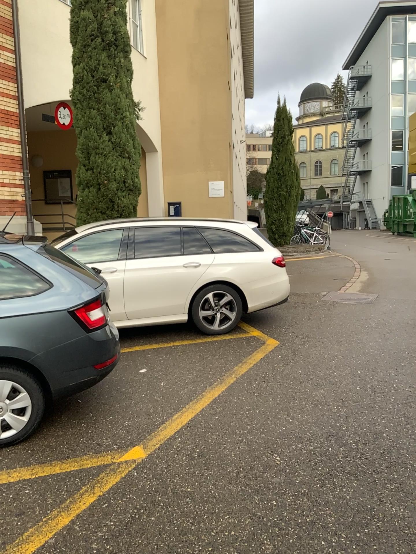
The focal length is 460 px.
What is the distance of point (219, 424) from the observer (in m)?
3.44

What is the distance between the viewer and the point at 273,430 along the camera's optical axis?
3314mm

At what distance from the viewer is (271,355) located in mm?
4820

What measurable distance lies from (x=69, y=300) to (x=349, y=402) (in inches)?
91.7

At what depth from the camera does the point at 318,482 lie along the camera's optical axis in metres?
2.70

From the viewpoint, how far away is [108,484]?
2723 millimetres

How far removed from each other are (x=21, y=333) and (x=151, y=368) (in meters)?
1.64

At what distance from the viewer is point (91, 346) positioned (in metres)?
3.43

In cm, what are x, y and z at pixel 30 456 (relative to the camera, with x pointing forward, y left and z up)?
(306, 117, -123)

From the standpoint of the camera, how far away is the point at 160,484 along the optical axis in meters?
2.71

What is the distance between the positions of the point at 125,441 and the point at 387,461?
5.63 ft

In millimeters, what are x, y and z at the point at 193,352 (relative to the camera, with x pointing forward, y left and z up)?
(4965, 153, -879)

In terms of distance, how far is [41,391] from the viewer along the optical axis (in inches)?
131

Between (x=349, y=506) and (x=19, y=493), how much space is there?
6.06ft

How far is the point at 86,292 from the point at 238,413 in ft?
4.98

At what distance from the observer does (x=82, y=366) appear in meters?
3.43

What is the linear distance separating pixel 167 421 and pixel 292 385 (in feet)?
4.02

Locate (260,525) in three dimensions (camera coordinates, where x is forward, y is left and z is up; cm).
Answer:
(237, -27, -131)
